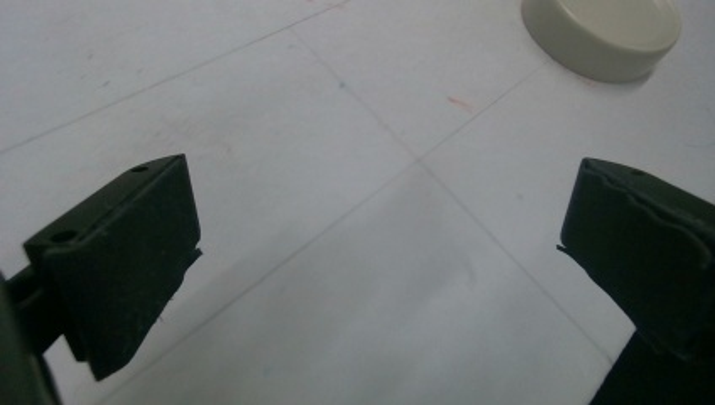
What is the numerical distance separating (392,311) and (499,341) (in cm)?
4.0

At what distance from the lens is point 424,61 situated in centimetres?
18.1

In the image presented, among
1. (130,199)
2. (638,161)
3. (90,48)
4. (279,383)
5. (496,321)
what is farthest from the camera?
(638,161)

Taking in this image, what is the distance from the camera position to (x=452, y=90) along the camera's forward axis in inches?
6.92

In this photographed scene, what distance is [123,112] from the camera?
14.1 centimetres

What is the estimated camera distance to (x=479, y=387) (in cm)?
12.1

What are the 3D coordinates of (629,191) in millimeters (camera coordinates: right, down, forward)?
(49, -2, 65)

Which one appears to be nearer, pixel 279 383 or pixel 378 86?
pixel 279 383

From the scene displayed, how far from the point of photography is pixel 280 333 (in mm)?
117

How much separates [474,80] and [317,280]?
12.7 centimetres

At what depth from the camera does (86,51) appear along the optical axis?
150 mm

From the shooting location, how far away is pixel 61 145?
0.428 ft

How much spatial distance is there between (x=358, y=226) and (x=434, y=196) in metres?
0.035

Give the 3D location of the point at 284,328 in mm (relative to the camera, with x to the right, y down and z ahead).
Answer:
(-23, 41, 117)

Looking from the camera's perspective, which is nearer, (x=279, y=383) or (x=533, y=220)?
(x=279, y=383)

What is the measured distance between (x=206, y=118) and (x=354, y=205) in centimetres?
6.9

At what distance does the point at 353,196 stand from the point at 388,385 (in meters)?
0.067

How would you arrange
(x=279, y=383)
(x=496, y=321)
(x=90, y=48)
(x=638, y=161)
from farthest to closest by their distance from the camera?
(x=638, y=161)
(x=90, y=48)
(x=496, y=321)
(x=279, y=383)

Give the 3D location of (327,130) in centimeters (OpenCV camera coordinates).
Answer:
(-1.2, -3.0, 15.3)

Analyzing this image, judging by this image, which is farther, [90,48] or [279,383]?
[90,48]

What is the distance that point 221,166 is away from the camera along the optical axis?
0.138 metres

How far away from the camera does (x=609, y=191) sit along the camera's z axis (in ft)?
0.223

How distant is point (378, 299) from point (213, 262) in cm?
5.8
